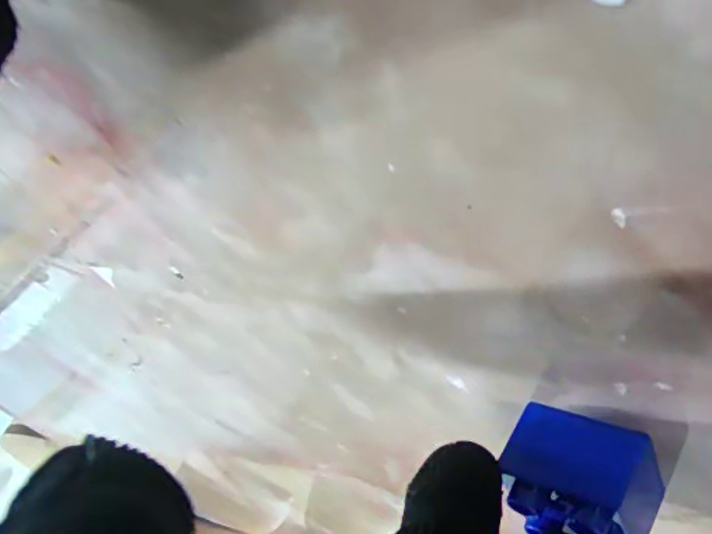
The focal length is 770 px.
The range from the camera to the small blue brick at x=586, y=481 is 167 millimeters.
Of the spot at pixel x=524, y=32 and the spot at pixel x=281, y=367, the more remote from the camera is the spot at pixel x=281, y=367.
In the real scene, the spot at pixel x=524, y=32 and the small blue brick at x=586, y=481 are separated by 106 millimeters, point to point.
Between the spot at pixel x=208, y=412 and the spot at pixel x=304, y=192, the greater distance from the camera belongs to the spot at pixel x=208, y=412.
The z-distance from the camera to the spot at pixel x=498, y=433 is 220 millimeters.
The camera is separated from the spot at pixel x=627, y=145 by 111 millimeters.
